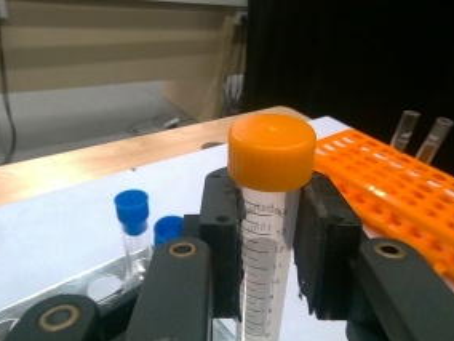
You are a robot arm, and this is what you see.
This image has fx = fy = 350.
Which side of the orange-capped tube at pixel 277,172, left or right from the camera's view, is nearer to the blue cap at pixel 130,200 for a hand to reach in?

left

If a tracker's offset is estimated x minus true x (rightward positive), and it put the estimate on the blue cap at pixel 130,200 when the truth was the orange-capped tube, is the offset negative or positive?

negative

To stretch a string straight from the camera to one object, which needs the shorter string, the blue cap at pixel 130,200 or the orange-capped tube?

the orange-capped tube

